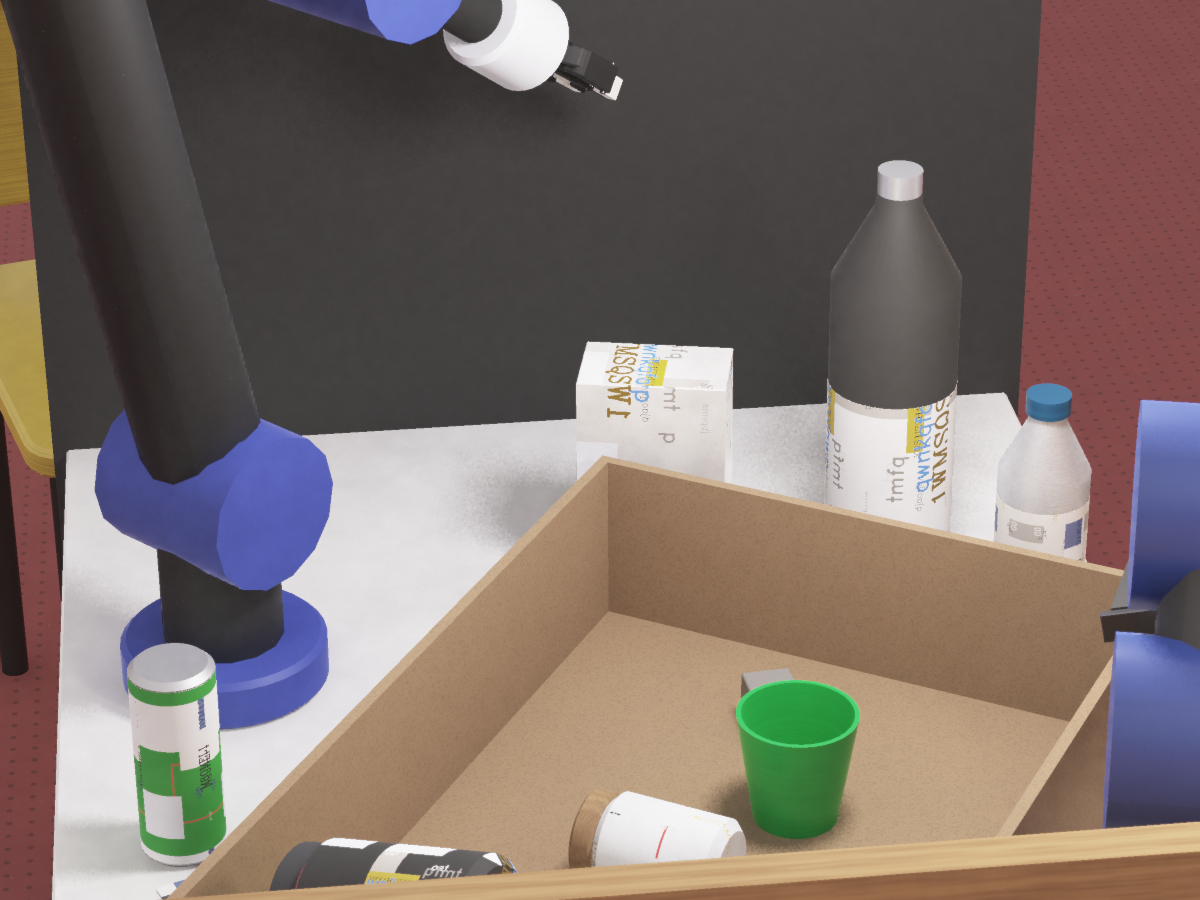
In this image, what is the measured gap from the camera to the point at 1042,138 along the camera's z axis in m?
4.87

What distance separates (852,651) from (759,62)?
0.47 meters

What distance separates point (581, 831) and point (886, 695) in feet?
1.00

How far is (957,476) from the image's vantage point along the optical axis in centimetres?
255.9

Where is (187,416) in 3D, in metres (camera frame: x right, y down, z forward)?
(-0.258, -0.021, 2.166)

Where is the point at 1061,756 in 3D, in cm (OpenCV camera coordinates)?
(26.9, 17.8, 201.5)

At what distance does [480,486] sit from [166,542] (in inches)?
14.87

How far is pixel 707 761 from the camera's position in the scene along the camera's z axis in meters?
2.22

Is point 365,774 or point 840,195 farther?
point 840,195

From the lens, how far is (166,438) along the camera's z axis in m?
2.18

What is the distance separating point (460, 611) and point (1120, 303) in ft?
7.80

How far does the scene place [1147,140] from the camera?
4.86 metres

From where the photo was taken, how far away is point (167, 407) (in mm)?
2162

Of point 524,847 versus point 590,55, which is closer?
point 524,847

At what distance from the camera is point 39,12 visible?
1.98 m

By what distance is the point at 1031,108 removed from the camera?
2.56 meters

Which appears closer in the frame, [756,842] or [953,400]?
[756,842]
